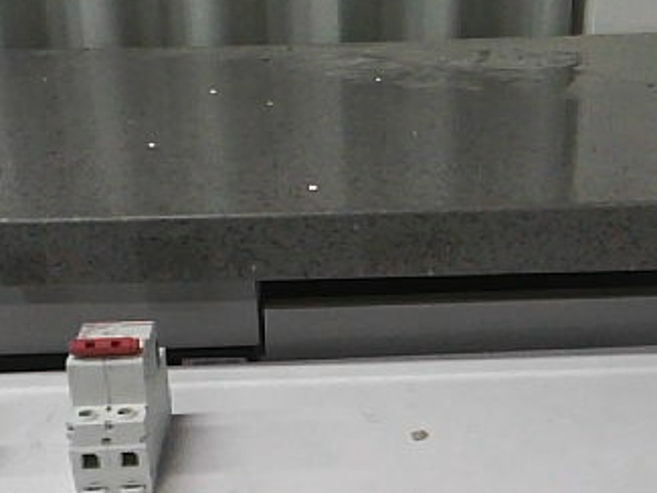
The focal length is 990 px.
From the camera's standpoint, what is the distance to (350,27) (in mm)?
1038

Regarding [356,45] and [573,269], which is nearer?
[573,269]

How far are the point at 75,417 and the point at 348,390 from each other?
0.528 ft

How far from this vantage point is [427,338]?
592mm

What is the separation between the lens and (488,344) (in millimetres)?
596

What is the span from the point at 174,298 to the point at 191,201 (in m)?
0.056

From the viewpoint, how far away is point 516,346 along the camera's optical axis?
597 mm

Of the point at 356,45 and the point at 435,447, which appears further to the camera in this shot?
the point at 356,45

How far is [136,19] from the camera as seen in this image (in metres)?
1.056

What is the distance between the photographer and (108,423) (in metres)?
0.449

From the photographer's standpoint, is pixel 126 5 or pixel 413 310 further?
pixel 126 5

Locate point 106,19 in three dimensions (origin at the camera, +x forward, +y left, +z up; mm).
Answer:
(1039, 225, 229)

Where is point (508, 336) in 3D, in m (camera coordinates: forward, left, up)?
(0.594, -0.108, -0.054)

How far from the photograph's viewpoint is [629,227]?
552mm

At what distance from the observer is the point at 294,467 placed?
1.585 feet

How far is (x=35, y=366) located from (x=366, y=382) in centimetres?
19.7

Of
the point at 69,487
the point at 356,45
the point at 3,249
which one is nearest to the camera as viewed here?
the point at 69,487

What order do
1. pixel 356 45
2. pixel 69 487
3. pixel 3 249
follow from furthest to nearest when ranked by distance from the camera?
1. pixel 356 45
2. pixel 3 249
3. pixel 69 487

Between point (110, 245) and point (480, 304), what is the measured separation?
0.215 metres

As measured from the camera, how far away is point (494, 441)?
0.500m

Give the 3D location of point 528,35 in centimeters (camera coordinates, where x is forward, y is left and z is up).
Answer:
(105.1, -20.8, 21.8)

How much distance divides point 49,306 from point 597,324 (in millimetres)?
321

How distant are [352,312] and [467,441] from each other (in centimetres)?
11.7
